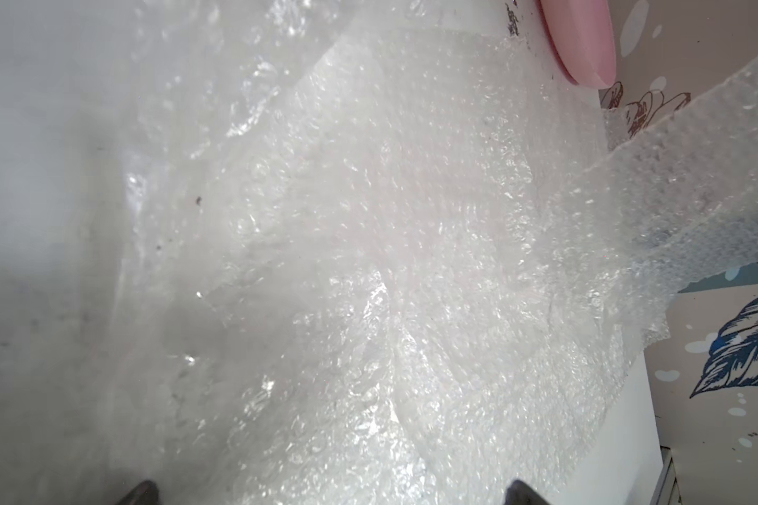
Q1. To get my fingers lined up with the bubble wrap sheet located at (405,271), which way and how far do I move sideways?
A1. right by 1.5 inches

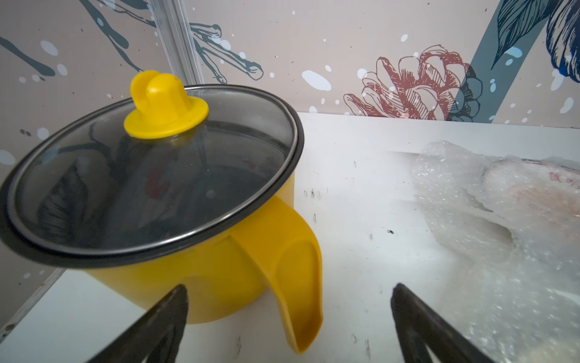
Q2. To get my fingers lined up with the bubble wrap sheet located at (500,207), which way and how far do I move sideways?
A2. right by 9.1 inches

